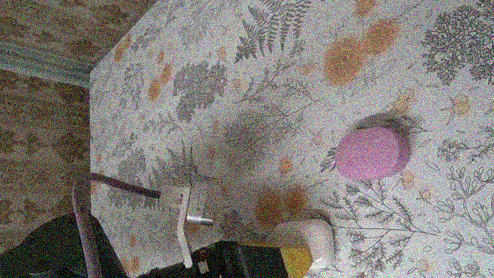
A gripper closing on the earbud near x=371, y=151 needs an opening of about 40 millimetres.
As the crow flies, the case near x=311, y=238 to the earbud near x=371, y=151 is 98 millimetres.
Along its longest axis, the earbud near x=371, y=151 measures 61 millimetres.
